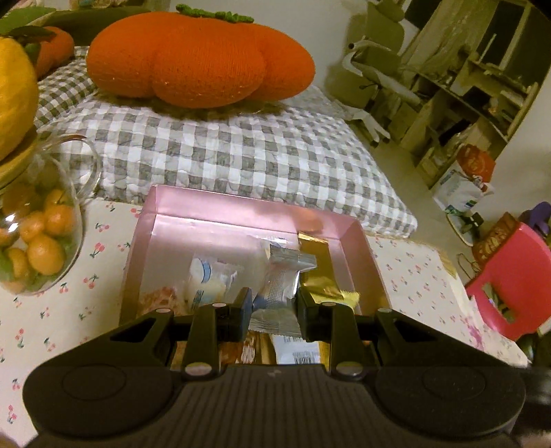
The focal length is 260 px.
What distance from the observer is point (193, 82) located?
23.2 centimetres

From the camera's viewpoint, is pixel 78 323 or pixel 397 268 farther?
pixel 397 268

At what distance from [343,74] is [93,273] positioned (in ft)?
7.23

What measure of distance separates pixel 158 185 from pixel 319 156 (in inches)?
8.67

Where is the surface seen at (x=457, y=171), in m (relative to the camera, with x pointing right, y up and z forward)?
(1.182, 0.404, 1.295)

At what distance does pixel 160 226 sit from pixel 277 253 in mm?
164

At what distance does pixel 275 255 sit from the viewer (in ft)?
0.54

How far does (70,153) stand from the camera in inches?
8.32

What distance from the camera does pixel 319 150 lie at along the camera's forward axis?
1.167 feet

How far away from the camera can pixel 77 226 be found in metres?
0.20

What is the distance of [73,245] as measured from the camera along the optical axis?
19.7cm

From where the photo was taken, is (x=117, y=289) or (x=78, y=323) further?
(x=117, y=289)

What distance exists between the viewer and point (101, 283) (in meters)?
0.20

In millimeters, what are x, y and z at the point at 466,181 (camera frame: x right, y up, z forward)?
(1202, 329, 1239)

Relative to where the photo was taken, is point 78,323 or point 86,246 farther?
point 86,246

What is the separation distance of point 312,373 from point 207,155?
0.28m

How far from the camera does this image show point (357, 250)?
310mm
